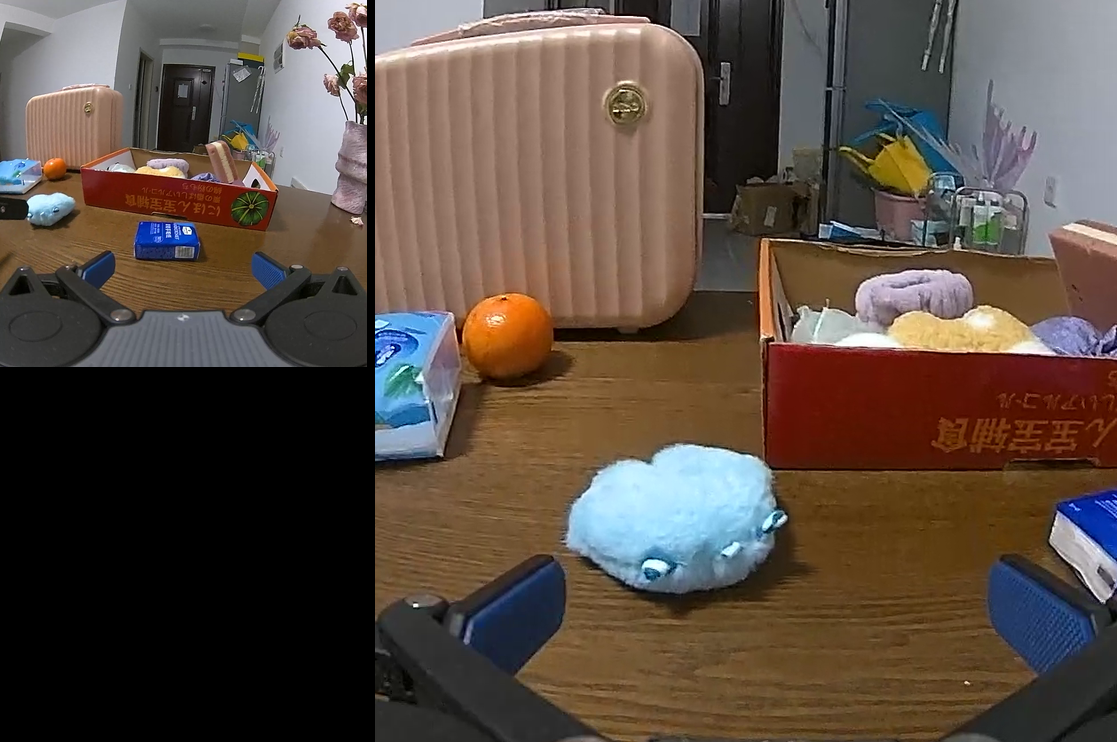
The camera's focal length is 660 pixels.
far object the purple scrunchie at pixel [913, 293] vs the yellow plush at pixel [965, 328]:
The purple scrunchie.
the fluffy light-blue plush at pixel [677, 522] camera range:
9.6 inches.
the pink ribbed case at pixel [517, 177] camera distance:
17.6 inches.
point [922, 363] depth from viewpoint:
12.2 inches.
